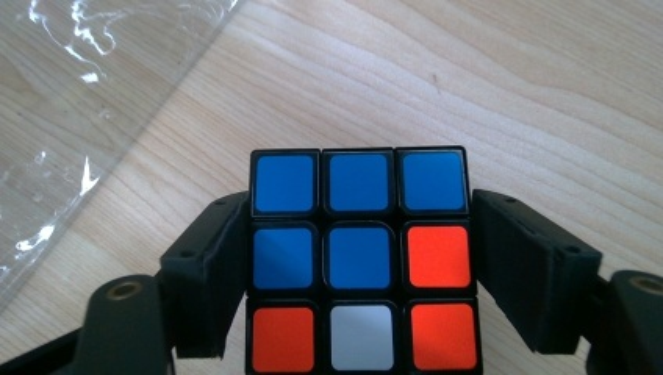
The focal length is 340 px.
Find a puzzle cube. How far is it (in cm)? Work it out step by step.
Pixel: (360, 258)
Edges: (250, 260), (471, 260)
Apparent size = 471 - 250 = 221 px
Real size ~ 5.6 cm
Distance = focal length * real size / apparent size = 340 * 5.6 / 221 = 8.6 cm
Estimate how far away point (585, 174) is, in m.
0.141
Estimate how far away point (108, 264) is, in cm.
14.1
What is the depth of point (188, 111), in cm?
15.1
